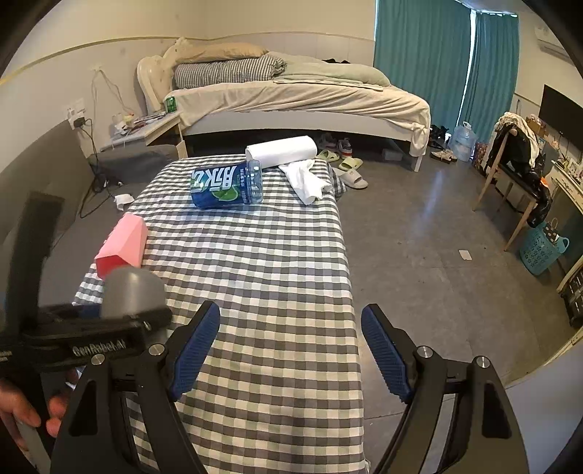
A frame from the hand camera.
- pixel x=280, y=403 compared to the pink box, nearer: pixel x=280, y=403
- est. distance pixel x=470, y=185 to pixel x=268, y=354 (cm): 227.6
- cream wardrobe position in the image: Cream wardrobe not visible
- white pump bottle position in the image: White pump bottle not found
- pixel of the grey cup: x=130, y=288
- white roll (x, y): x=282, y=149
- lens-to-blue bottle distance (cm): 31.2
